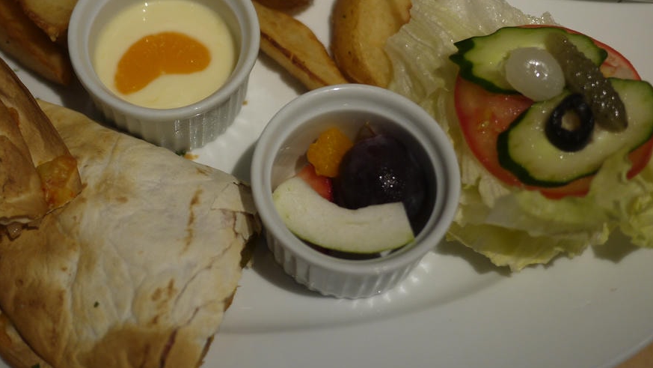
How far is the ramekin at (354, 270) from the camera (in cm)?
35.3
